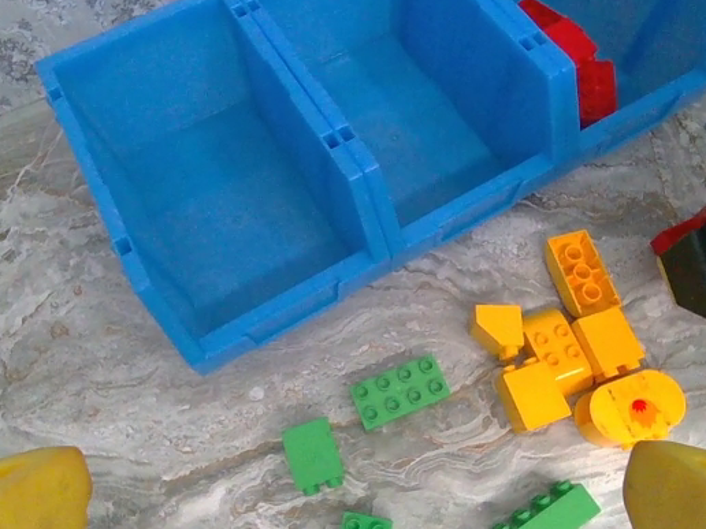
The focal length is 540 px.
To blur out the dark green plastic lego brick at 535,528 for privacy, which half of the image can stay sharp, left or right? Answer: left
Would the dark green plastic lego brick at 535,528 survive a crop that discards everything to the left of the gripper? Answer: yes
